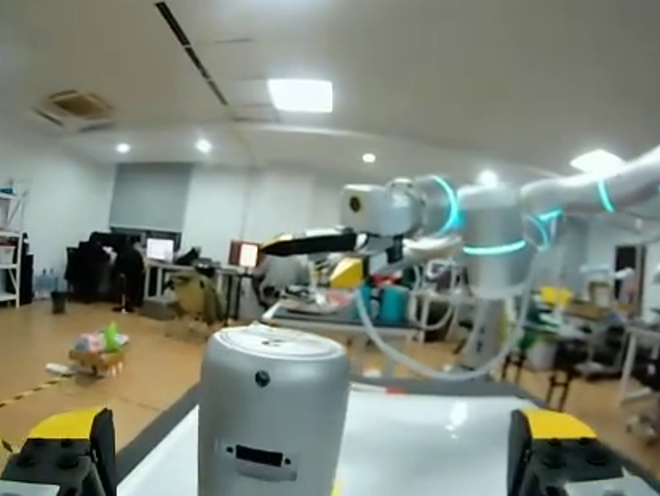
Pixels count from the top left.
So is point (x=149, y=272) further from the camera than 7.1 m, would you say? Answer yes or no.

no

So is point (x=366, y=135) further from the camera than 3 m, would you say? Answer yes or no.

yes

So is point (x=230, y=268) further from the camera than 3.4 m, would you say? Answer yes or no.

yes

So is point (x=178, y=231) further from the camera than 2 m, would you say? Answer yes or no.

yes

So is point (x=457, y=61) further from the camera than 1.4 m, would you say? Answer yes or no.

yes

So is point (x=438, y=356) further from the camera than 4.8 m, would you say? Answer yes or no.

no

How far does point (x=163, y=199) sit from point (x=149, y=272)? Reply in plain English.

Best guess: 1.20 m.

